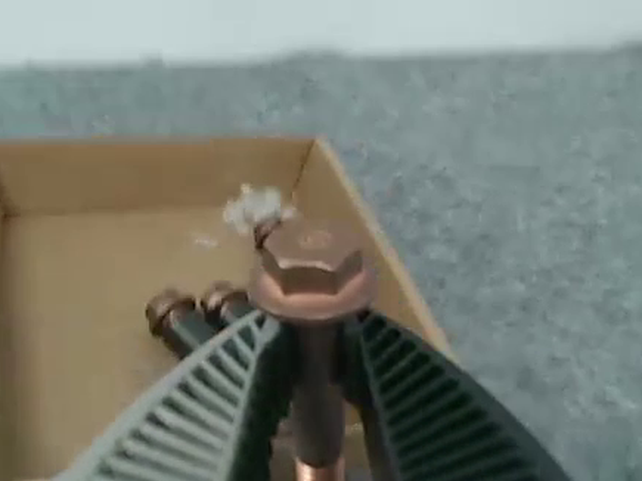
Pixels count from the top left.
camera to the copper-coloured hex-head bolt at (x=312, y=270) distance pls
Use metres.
0.114 metres
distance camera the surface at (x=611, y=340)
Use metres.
0.348 metres
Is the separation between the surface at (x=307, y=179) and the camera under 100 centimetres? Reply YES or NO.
YES
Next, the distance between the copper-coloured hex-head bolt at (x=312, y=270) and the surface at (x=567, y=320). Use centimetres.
28.0 centimetres
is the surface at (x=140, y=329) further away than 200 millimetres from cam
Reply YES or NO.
YES
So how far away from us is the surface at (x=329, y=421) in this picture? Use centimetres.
13.4 centimetres
